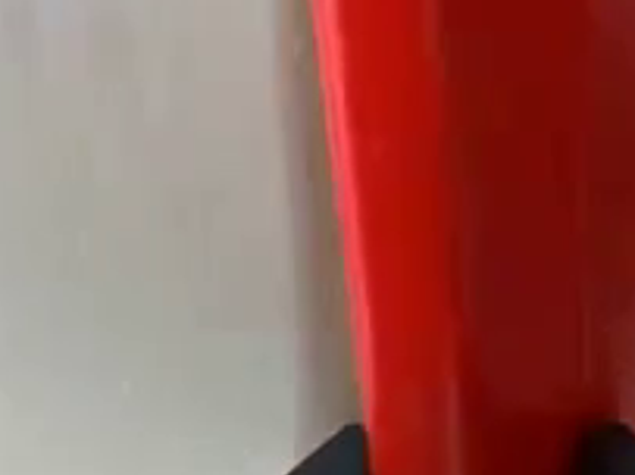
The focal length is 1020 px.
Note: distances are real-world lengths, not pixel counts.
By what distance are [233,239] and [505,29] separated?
32 mm

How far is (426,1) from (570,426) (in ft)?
0.138

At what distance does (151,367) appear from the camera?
10.0cm

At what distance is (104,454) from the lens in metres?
0.105

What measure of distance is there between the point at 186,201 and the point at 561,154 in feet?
0.110

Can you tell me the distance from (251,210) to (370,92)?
0.062 ft

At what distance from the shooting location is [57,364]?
0.101 metres

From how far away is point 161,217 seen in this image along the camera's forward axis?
9.4cm

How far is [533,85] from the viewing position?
81 millimetres

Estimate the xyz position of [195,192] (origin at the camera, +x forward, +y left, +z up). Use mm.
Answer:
(93, 11, 4)

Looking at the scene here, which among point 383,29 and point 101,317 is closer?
point 383,29

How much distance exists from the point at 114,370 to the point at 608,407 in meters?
0.048

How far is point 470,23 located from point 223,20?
0.021m

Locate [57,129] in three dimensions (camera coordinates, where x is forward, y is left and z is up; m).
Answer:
(0.091, 0.022, 0.009)

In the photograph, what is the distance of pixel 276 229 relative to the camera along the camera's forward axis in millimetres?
94

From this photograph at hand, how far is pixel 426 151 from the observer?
8.1cm

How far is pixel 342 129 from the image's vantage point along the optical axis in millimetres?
82

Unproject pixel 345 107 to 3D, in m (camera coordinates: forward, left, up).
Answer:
(0.081, -0.002, 0.010)

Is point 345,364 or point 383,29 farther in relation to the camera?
point 345,364

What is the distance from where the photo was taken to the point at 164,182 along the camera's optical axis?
9.3 centimetres
